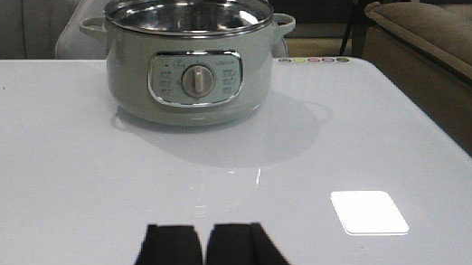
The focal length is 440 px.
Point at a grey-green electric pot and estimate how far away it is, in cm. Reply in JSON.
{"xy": [189, 43], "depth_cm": 53.8}
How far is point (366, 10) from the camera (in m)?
1.654
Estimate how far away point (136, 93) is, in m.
0.586
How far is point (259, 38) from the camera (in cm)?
58.2
